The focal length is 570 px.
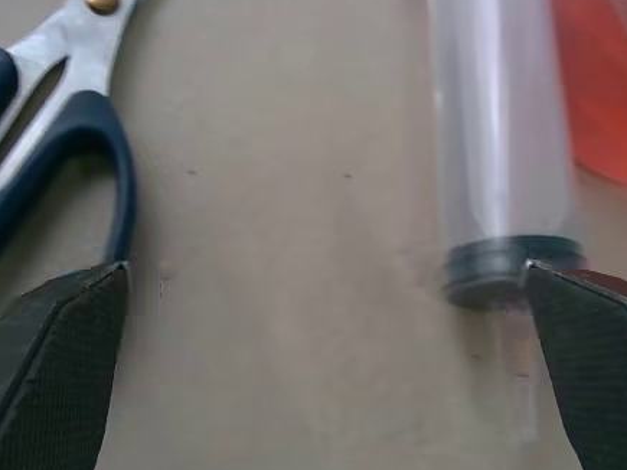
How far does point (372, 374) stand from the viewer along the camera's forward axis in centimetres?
14.6

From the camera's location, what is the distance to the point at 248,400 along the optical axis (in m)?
0.133

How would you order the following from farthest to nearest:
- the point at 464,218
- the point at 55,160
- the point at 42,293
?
the point at 464,218
the point at 55,160
the point at 42,293

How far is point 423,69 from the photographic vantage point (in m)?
0.188

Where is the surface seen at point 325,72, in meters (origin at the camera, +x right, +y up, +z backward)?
(0.003, 0.050, -0.178)

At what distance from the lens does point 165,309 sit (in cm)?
13.4

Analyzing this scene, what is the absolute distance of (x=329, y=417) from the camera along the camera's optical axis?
0.453 feet

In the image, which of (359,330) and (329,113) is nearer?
(359,330)

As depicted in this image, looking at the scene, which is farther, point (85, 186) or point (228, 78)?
point (228, 78)

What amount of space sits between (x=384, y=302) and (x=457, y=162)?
1.73 inches

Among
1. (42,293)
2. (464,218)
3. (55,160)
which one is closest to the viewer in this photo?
(42,293)

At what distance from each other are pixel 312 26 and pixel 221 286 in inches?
3.63

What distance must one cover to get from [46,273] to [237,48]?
0.087 m

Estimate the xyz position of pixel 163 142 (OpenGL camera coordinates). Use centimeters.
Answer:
(-4.0, 2.5, -15.0)

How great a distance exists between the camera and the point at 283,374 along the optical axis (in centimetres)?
13.8

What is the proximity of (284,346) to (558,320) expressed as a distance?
0.224ft

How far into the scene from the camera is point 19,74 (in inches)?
5.52

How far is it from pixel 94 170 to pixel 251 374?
6.4 cm

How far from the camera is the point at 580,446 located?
0.083 meters

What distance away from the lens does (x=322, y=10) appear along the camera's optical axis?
0.612 ft

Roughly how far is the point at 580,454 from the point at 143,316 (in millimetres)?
93

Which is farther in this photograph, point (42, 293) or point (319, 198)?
point (319, 198)

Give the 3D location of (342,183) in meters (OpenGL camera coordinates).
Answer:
(0.008, 0.015, -0.165)
